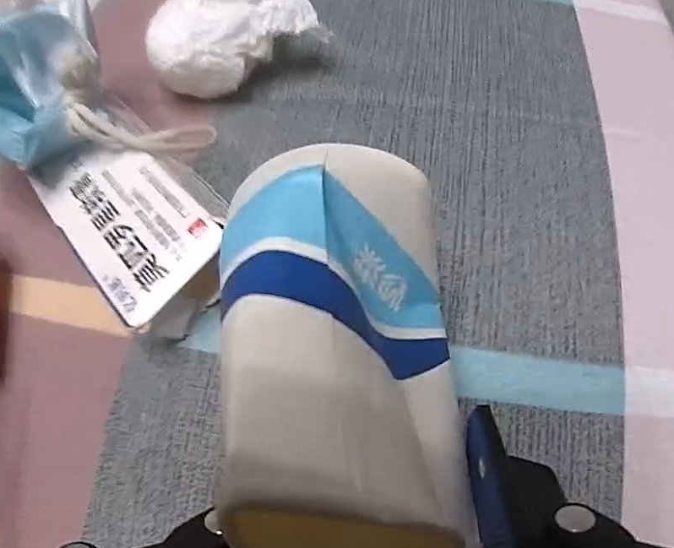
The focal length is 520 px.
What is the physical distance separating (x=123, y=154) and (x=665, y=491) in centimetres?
20.1

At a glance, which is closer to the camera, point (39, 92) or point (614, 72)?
point (39, 92)

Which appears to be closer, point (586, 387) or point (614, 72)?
point (586, 387)

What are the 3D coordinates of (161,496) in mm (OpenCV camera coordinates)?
(-52, 62, 134)

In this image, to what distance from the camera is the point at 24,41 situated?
0.482ft

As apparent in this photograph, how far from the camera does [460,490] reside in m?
0.087

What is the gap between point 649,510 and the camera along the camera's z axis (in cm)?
11.6

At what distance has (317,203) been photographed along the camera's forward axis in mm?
89

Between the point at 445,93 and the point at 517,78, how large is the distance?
0.033 m

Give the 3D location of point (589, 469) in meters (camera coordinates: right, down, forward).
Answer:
(0.069, 0.054, 0.124)

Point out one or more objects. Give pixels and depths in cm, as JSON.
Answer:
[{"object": "crushed paper cup", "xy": [327, 351], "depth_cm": 7.6}]

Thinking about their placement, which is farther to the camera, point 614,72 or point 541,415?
point 614,72

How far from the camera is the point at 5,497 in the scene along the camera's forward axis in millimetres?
136

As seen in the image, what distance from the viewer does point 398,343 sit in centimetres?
8.9

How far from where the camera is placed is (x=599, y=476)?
12.3 cm

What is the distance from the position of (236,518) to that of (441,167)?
0.463ft

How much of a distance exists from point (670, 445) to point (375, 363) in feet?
0.349

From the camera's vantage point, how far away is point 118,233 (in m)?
0.151
